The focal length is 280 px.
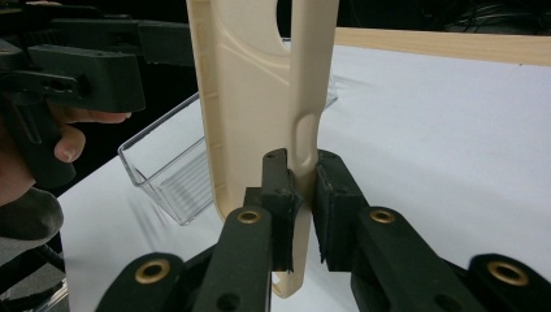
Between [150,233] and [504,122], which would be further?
[150,233]

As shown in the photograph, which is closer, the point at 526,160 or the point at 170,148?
the point at 526,160

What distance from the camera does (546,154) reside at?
221mm

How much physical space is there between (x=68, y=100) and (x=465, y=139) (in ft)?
0.97

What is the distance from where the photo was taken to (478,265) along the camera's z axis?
0.05 m

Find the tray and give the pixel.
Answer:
[169,176]

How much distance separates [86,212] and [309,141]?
1.353ft

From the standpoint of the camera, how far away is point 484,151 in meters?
0.24

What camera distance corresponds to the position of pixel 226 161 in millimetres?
159

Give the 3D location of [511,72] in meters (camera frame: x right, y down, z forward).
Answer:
(0.249, -0.088, 0.295)

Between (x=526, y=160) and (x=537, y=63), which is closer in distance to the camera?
(x=526, y=160)

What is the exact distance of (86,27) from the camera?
16.2 cm

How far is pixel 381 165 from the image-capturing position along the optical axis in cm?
26.9

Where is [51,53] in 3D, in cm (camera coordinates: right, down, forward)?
(-8.6, -3.9, 10.8)

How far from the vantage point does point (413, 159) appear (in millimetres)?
261

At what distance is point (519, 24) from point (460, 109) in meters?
1.58

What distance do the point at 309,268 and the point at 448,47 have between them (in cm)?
37.4

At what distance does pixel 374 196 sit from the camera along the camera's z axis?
9.72 inches
